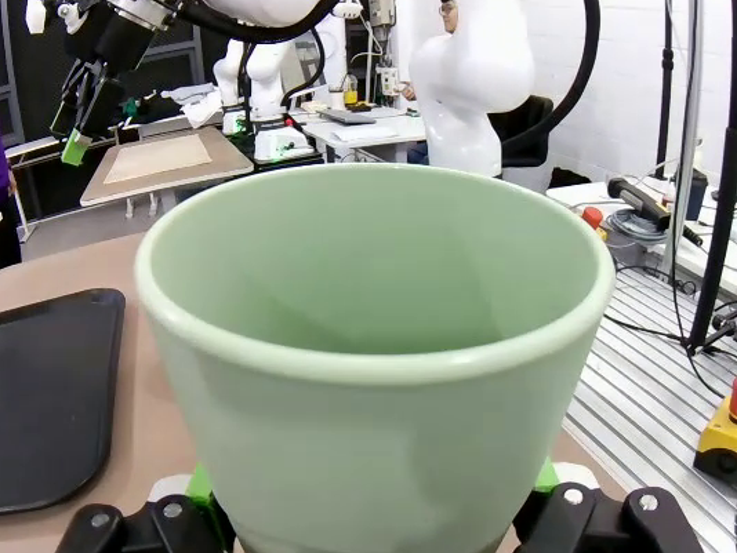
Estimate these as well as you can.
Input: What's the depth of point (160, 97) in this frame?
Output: approximately 11.4 feet
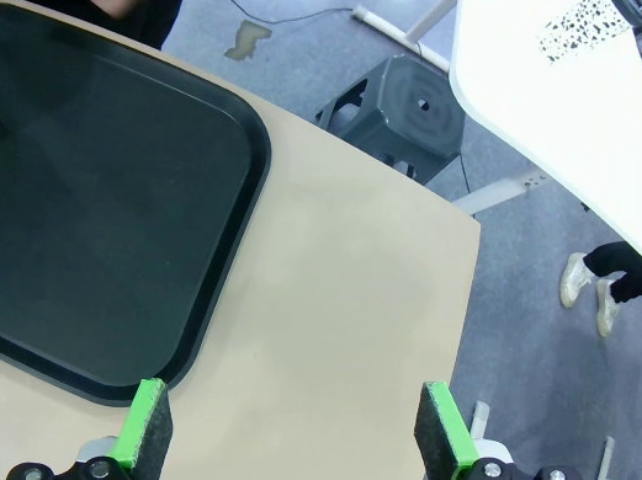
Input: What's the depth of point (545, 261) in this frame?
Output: approximately 5.7 feet
